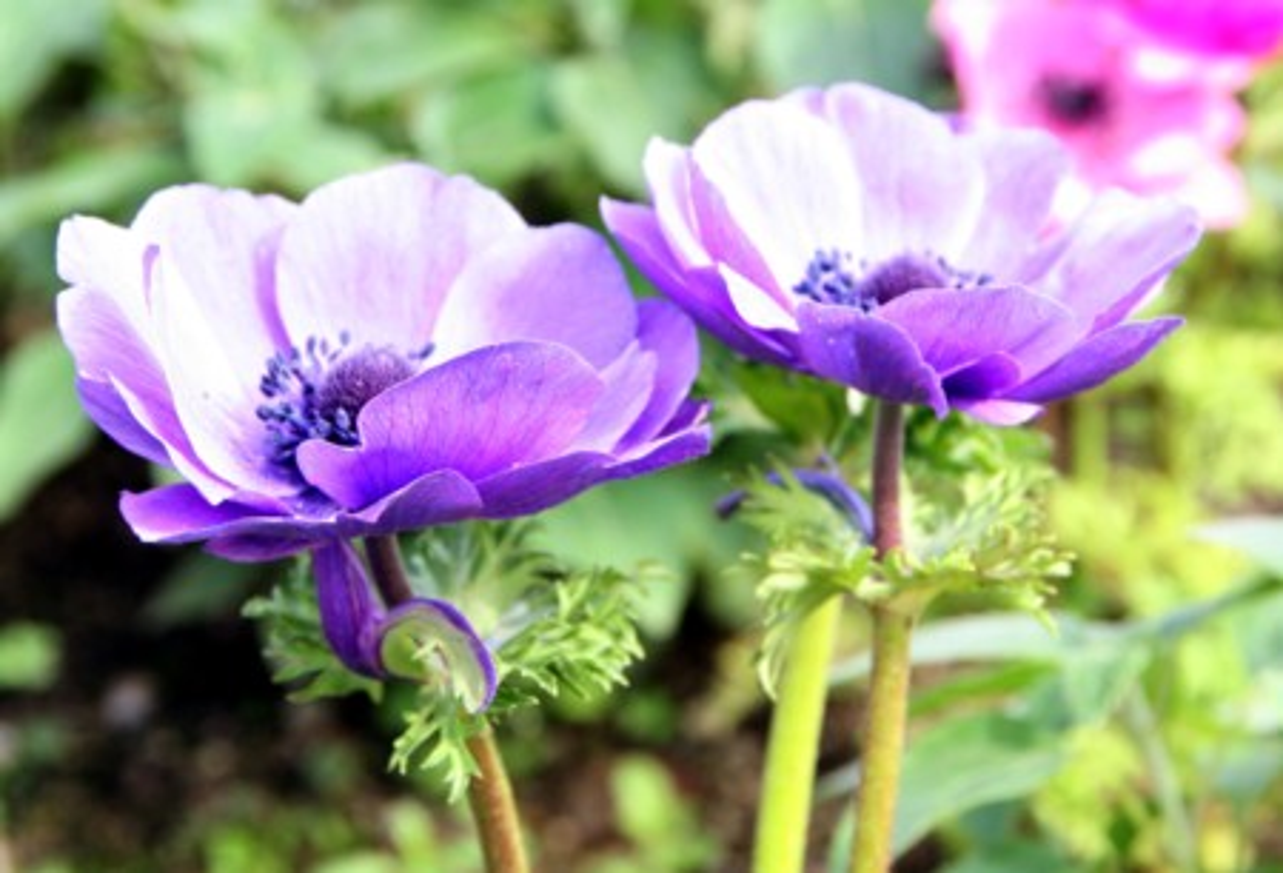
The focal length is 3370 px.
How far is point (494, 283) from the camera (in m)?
0.331
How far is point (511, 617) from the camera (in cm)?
33.0
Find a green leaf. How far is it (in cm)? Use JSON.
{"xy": [965, 768], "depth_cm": 43.6}
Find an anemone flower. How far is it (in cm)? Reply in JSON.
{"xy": [366, 366], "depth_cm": 32.7}
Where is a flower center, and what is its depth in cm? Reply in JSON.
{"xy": [879, 278], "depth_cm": 33.9}
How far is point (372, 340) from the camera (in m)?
0.340
